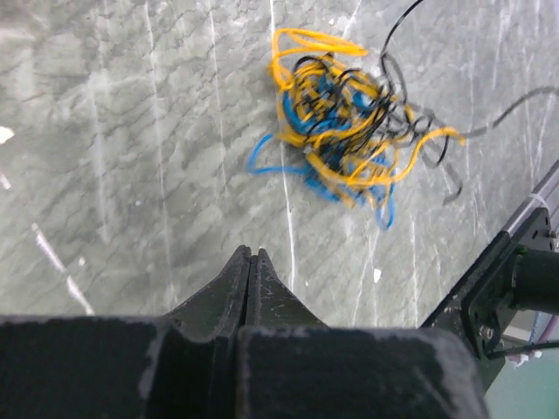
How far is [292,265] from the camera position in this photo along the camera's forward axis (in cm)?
23.8

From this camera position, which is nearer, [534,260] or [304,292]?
[304,292]

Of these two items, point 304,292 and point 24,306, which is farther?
point 304,292

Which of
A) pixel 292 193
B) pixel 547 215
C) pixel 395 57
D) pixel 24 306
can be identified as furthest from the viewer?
pixel 547 215

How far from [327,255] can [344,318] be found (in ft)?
0.162

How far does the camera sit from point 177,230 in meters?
0.193

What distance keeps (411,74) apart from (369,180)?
106mm

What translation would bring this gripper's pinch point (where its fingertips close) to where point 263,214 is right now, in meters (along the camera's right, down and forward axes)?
(0.001, -0.016, 0.075)

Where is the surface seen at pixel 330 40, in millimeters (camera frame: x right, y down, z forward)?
(34, -112, 251)

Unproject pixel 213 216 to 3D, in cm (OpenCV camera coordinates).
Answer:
(-3.6, 0.4, 20.4)

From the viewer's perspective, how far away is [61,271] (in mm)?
162

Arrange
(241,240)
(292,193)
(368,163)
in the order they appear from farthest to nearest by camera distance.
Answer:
(368,163), (292,193), (241,240)

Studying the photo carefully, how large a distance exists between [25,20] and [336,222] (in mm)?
200

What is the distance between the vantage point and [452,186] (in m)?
0.345

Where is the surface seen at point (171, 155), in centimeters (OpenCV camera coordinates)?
(-5.5, -2.7, 19.0)

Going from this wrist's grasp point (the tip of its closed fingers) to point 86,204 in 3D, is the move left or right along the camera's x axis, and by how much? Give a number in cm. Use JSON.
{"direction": "left", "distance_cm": 7.7}

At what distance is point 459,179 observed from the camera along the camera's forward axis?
352 millimetres

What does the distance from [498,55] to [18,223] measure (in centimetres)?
44.0

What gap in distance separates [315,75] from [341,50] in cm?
3.8

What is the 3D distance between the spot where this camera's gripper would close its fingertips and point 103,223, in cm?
7.6

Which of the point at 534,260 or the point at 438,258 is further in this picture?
the point at 534,260

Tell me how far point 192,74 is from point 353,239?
0.503 feet

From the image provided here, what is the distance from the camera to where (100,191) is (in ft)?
0.559

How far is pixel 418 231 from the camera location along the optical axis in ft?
1.040

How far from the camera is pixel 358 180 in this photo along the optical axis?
0.861 feet

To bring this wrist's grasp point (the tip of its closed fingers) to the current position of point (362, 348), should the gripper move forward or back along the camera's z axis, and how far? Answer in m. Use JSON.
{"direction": "back", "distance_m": 0.116}

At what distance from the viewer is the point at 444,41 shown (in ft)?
1.081
